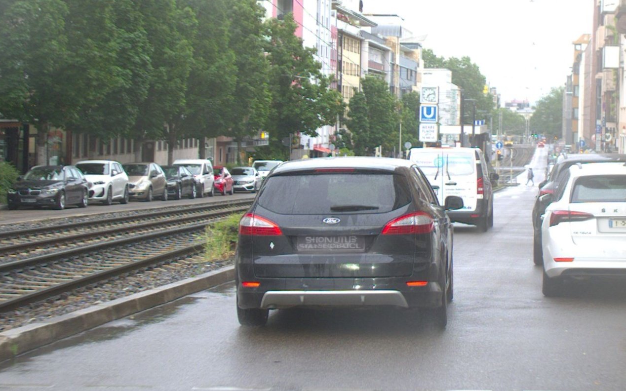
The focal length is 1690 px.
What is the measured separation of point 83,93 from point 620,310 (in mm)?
48589

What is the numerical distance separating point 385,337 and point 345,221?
127cm

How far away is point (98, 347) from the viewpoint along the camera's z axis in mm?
14008

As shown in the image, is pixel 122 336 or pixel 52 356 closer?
pixel 52 356

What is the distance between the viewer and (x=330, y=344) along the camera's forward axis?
1358cm

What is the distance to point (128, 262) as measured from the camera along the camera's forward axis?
87.2ft

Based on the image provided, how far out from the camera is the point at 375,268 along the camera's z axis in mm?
13373

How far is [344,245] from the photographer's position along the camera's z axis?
13365mm

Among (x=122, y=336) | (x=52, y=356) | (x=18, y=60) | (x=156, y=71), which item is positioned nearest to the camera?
(x=52, y=356)

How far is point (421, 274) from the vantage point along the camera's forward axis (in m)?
13.4

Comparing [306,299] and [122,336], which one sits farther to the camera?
[122,336]

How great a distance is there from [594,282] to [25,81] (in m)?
39.7

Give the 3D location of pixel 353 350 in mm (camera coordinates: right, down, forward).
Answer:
(323, 1222, 13419)

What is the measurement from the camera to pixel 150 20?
7071cm

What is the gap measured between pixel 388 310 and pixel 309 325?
664 millimetres

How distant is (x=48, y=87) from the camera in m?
63.0

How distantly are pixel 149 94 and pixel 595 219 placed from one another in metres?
53.9

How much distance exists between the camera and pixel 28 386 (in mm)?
11264

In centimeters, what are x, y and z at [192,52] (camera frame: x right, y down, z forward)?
(-539, -636, 7580)

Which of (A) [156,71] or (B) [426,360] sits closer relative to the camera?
(B) [426,360]

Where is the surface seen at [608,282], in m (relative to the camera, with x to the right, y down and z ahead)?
(3.02, 0.88, 17.32)

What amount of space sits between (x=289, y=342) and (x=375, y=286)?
0.92 m

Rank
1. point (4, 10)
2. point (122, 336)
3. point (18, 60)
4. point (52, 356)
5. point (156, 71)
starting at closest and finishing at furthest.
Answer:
point (52, 356)
point (122, 336)
point (4, 10)
point (18, 60)
point (156, 71)
